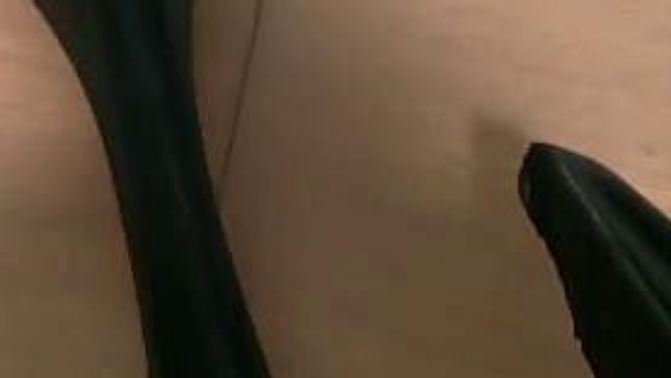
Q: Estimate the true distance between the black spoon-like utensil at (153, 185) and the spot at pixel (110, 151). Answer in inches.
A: 0.4 in.
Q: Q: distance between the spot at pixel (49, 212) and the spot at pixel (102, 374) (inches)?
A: 1.3 in.
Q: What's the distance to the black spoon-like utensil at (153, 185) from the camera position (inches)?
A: 5.2 in.
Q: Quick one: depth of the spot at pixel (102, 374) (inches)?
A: 5.4 in.
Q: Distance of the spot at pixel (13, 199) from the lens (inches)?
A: 5.7 in.
